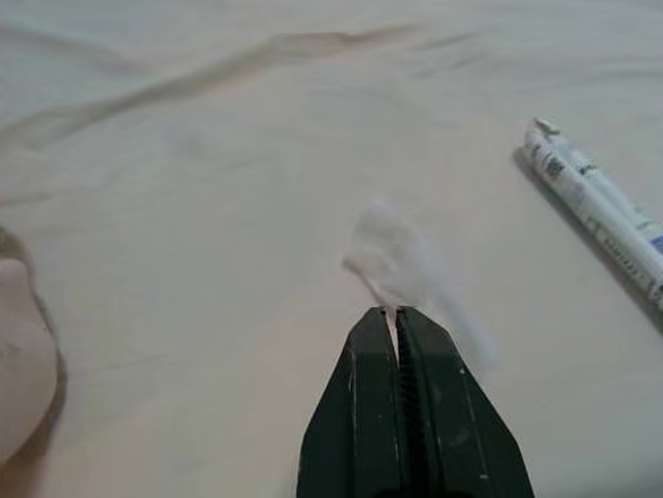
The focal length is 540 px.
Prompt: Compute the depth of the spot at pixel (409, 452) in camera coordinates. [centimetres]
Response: 7.7 centimetres from the camera.

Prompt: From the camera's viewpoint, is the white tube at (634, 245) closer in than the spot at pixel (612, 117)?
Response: Yes.

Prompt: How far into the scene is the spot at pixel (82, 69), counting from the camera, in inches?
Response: About 13.8 inches from the camera.

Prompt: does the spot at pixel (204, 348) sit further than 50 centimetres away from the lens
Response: No.

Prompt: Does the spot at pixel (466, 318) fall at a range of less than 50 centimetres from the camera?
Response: Yes.

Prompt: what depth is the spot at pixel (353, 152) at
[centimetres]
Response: Maybe 27.0 centimetres.

